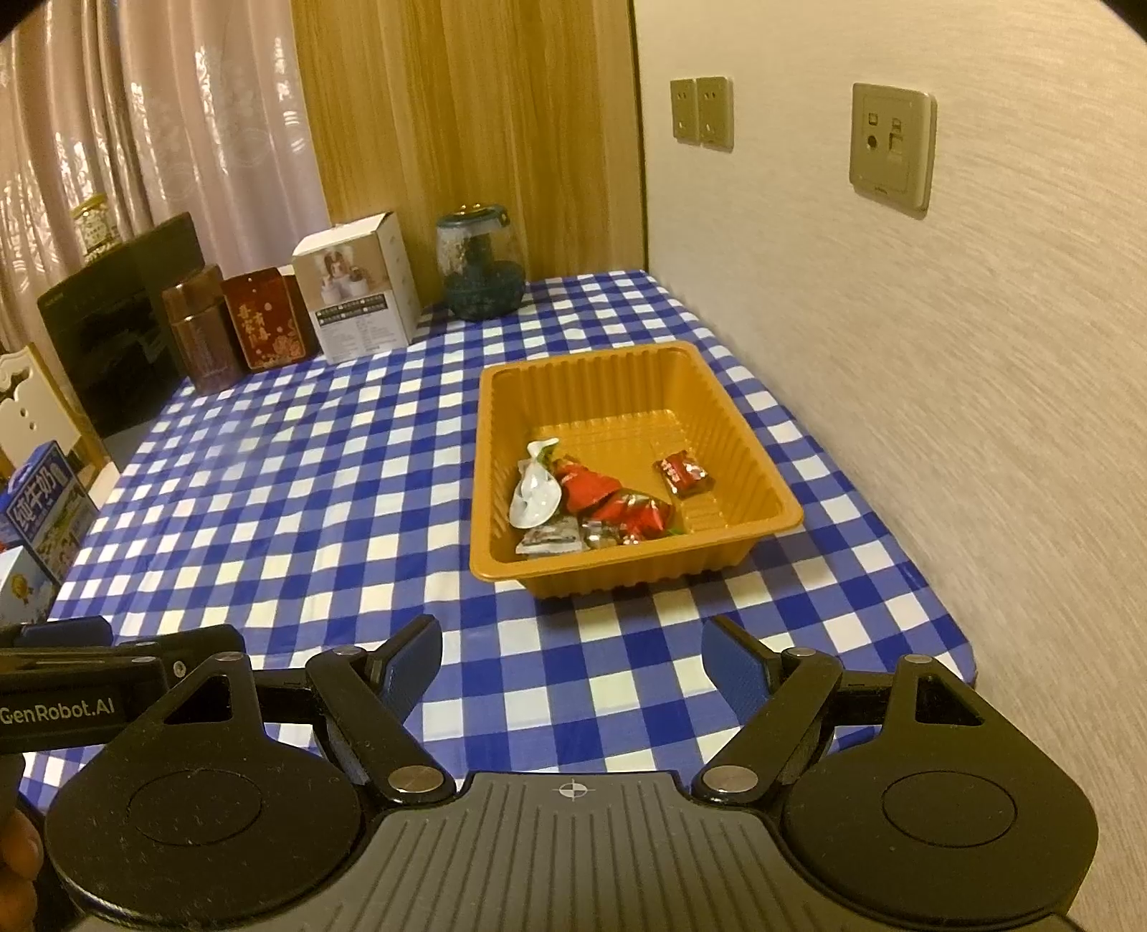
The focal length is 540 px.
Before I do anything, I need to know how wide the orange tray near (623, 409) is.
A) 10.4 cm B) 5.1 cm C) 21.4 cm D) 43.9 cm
C) 21.4 cm
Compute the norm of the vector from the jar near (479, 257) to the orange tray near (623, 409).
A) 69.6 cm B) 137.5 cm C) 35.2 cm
C) 35.2 cm
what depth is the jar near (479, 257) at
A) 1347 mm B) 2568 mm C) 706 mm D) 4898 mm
C) 706 mm
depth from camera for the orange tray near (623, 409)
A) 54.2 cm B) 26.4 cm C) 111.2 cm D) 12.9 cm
A) 54.2 cm
